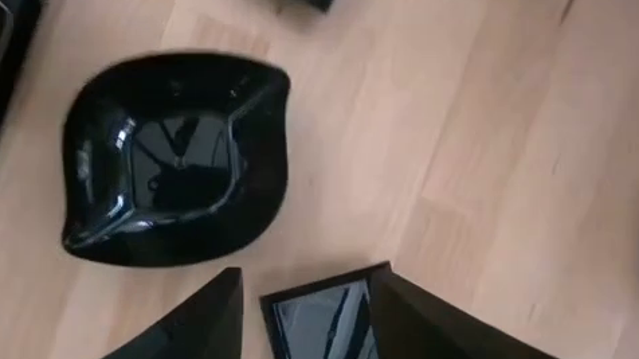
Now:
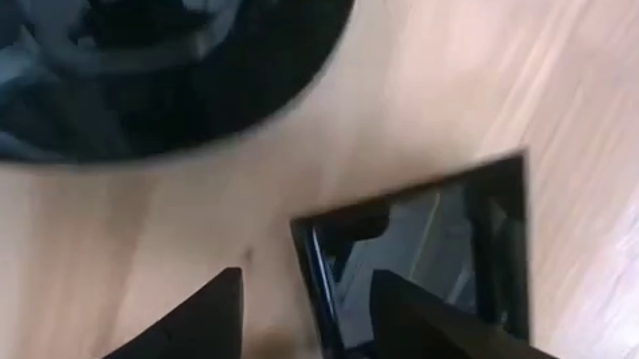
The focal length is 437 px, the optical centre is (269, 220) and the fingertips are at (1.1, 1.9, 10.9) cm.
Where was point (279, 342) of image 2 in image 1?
out of view
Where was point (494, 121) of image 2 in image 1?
[380, 242]
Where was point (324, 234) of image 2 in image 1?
[281, 306]
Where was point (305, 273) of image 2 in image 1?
[270, 332]
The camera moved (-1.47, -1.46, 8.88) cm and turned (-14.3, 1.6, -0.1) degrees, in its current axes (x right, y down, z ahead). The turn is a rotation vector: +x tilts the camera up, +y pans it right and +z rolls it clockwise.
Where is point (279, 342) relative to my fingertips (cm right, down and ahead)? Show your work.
In image 1: out of view, so can't triangulate
Depth: about 12.7 cm
Right of the camera = (x - centre x) * depth / focal length = (279 - 269) * 12.7 / 437 = 0.3 cm
Down from the camera = (y - centre y) * depth / focal length = (342 - 220) * 12.7 / 437 = 3.5 cm
Offset = (right, down, depth) - fingertips = (0.3, 3.5, 12.7) - (1.1, 1.9, 10.9) = (-0.8, 1.6, 1.8) cm
Between the fingers? no
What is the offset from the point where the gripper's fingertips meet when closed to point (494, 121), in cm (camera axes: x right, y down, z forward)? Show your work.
In image 1: (380, 242)
Lens distortion: small
Corrected for the turn = (380, 242) rotated by (14.3, -1.6, 0.1) degrees = (369, 132)
Shift in x = 369 - 494 = -125 px
Pixels from centre = 369 - 269 = 100 px
Depth = (focal length * move right - pixels from centre * move ahead) / shift = (437 * (-1.47) - 100 * 8.88) / (-125) = (-642.39 - 888) / (-125) = -1530.39 / (-125) = 12.2 cm
Right of the camera = (x - centre x) * depth / focal length = (494 - 269) * 12.2 / 437 = 6.3 cm
Down from the camera = (y - centre y) * depth / focal length = (121 - 220) * 12.2 / 437 = -2.8 cm
Offset = (right, down, depth) - fingertips = (6.3, -2.8, 12.2) - (1.1, 1.9, 10.9) = (5.2, -4.7, 1.3) cm
Between the fingers? no
